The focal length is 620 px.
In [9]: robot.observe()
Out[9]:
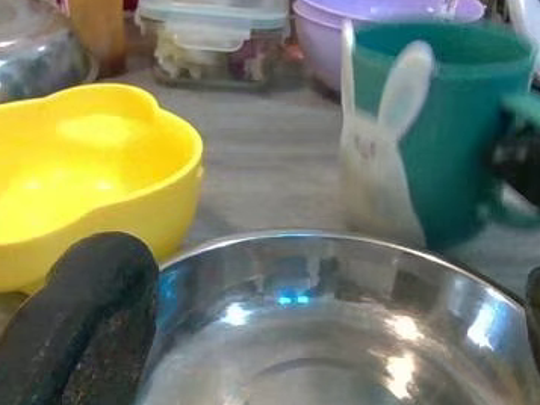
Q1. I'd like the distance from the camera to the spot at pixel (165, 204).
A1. 22.8 centimeters.

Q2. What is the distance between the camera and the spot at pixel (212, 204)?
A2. 32.8 centimeters.

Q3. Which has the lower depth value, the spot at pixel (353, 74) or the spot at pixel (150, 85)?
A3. The spot at pixel (353, 74).

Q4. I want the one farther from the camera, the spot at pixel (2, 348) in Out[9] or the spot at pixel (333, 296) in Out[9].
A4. The spot at pixel (333, 296) in Out[9].

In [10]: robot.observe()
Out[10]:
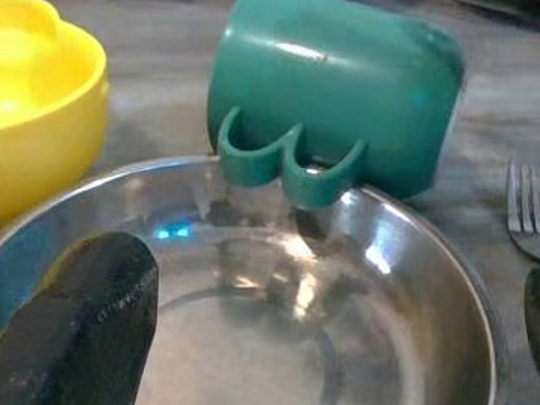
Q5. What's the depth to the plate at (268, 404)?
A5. 19.3 centimeters.

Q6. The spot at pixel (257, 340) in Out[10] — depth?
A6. 21.2 centimeters.

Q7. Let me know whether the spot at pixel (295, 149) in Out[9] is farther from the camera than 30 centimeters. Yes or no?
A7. Yes.

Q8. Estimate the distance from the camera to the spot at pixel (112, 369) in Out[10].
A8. 7.8 centimeters.

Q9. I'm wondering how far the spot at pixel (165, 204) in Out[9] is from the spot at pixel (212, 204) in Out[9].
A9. 10.0 centimeters.

